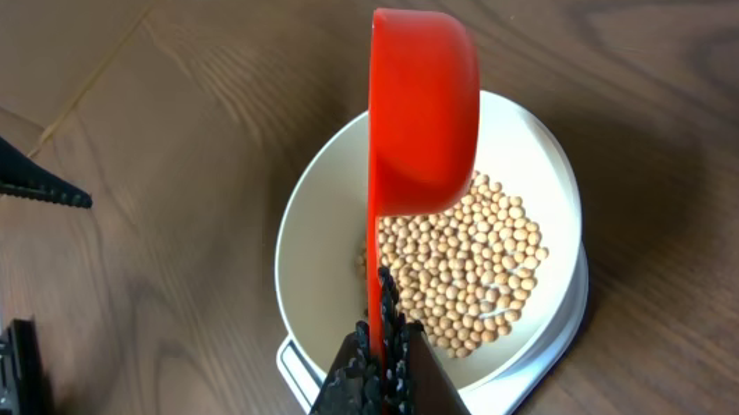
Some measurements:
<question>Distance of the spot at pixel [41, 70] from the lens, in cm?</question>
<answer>It's roughly 76.6 centimeters from the lens.</answer>
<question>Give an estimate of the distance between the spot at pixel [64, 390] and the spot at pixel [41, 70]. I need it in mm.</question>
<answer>Close to 556 millimeters.</answer>
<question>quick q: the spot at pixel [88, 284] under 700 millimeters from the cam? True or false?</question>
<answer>true</answer>
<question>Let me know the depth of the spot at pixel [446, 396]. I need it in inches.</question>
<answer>I'd say 2.6 inches.</answer>
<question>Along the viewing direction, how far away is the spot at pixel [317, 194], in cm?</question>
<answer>28.7 centimeters from the camera.</answer>
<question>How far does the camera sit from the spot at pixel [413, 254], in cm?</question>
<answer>Roughly 28.9 centimeters from the viewpoint.</answer>
